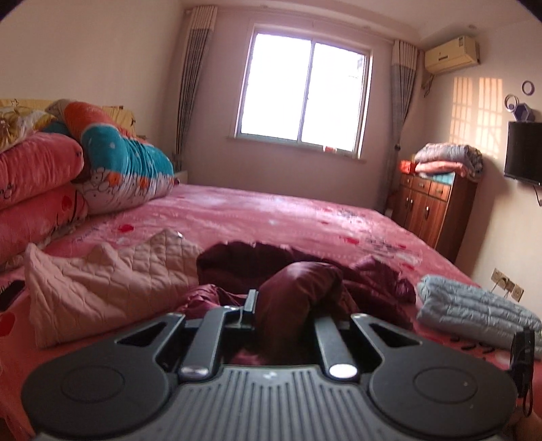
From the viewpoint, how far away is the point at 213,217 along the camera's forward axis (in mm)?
1012

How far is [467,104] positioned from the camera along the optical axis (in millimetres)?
1489

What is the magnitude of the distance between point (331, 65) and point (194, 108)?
1.516m

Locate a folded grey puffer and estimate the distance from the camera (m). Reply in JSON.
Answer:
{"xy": [474, 305], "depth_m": 0.455}

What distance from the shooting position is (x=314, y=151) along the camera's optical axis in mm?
2442

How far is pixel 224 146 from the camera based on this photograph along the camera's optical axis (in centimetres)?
238.3

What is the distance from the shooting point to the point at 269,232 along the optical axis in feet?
3.085

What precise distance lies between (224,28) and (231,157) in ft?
4.820

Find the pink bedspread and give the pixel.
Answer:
(288, 210)

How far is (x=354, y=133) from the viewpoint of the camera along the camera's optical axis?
7.993ft

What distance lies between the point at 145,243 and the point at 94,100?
1317 millimetres

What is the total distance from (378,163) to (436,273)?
6.724 feet

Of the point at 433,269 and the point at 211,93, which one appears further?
the point at 211,93

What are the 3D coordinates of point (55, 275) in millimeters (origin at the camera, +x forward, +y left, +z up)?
(346, 404, -66)

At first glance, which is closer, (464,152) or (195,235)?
(195,235)

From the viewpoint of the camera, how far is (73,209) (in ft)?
2.113

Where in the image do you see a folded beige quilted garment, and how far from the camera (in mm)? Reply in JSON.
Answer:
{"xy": [102, 275], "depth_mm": 413}

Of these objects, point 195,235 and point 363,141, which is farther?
point 363,141

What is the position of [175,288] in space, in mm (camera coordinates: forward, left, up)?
(480, 189, -98)

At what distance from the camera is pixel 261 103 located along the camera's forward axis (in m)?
2.320
